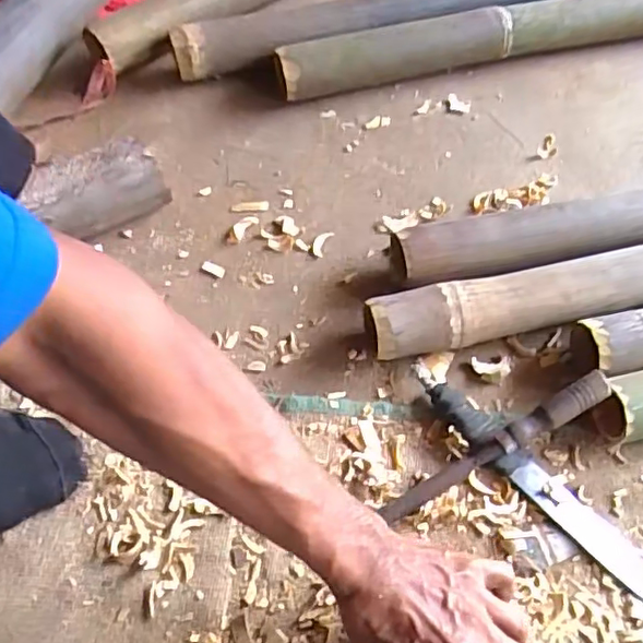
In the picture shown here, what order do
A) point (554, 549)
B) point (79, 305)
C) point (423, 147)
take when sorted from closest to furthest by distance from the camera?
1. point (79, 305)
2. point (554, 549)
3. point (423, 147)

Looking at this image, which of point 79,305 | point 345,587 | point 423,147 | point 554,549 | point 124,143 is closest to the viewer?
point 79,305

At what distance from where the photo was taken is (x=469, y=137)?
0.74 meters

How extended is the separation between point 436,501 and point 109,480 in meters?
0.28

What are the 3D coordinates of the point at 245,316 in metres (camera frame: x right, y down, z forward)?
(-0.074, -0.004, 0.644)

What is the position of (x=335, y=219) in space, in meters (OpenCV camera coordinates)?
(0.017, -0.107, 0.693)

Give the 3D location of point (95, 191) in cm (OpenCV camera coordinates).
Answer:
(-21.7, -12.5, 65.4)

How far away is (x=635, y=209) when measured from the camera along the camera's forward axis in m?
0.62

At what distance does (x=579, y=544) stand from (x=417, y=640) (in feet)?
0.64

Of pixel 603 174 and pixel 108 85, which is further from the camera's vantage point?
pixel 108 85

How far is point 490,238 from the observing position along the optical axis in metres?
0.61

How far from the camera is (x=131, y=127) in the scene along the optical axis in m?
0.75

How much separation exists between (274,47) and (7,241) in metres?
0.58

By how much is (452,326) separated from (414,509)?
0.539 feet

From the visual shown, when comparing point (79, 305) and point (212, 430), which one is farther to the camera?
point (212, 430)

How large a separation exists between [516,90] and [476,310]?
34.6 centimetres

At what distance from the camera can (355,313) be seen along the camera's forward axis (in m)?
0.64

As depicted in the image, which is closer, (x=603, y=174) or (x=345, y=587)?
(x=345, y=587)

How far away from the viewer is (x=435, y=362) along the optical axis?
0.61 metres

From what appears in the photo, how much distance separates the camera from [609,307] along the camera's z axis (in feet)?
1.91

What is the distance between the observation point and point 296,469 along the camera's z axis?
382 mm

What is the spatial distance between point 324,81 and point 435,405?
41.2 cm

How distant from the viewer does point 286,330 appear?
63.2 centimetres
